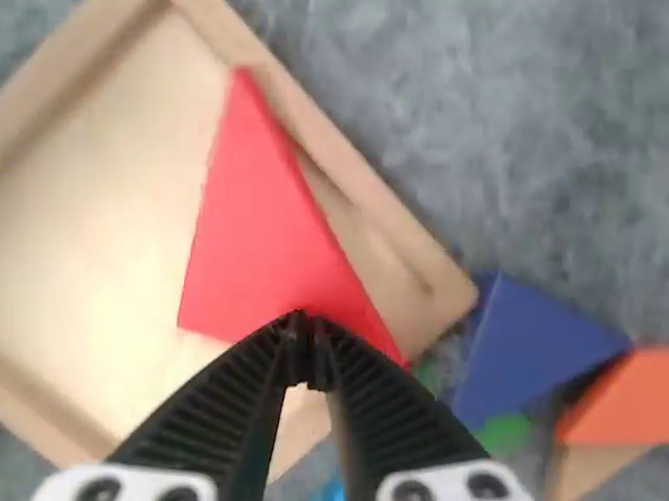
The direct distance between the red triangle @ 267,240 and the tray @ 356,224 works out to 2.5 cm.
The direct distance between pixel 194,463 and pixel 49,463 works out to 9.6 cm.
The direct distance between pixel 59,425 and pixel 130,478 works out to 8.7 cm.
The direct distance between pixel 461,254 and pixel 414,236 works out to 1.9 cm.
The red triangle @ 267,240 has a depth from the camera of 12.5 cm.
